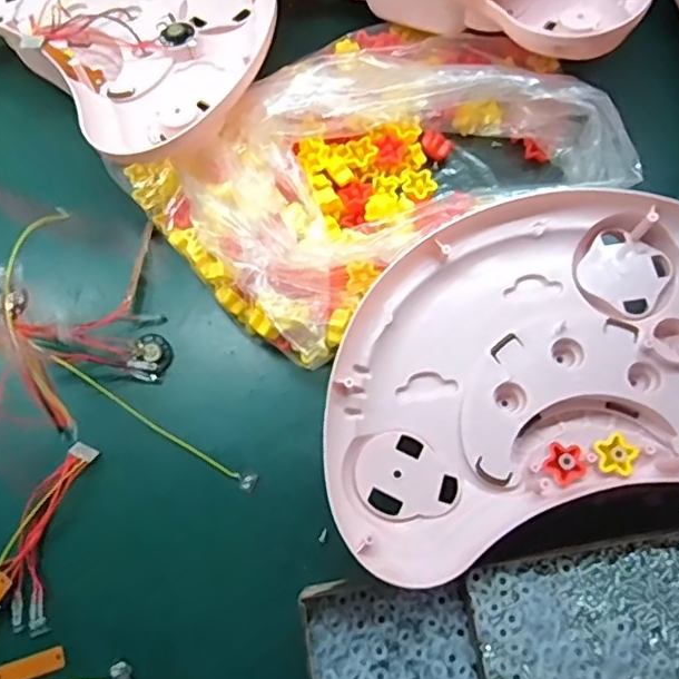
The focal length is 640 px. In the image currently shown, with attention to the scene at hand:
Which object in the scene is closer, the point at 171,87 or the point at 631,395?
the point at 631,395

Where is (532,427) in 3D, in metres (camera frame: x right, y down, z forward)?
(0.130, 0.059, 0.439)

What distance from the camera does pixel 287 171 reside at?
46.7cm

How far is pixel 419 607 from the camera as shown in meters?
0.403

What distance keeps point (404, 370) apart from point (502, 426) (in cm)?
7.3

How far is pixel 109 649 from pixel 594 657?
29.8 cm

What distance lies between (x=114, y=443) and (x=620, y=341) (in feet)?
1.174

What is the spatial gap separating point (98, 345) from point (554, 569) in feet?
1.095

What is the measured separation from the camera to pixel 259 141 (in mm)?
460

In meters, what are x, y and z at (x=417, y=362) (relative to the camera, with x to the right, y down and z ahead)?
(0.053, 0.015, 0.437)

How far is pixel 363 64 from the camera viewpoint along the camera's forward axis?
1.526 ft

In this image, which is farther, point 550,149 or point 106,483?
point 550,149

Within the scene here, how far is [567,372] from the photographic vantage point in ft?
1.419

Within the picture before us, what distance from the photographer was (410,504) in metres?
0.407

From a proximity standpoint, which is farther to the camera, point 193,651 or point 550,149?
point 550,149

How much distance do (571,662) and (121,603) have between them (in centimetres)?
28.1

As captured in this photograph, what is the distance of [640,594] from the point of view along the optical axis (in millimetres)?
393

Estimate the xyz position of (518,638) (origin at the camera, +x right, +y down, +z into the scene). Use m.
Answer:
(0.103, 0.172, 0.384)

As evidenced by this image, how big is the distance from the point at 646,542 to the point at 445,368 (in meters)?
0.158

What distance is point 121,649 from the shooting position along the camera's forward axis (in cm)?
42.2

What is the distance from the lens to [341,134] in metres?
0.494

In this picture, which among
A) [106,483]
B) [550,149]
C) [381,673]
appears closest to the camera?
[381,673]

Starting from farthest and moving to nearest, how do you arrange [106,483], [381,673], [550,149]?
[550,149] → [106,483] → [381,673]
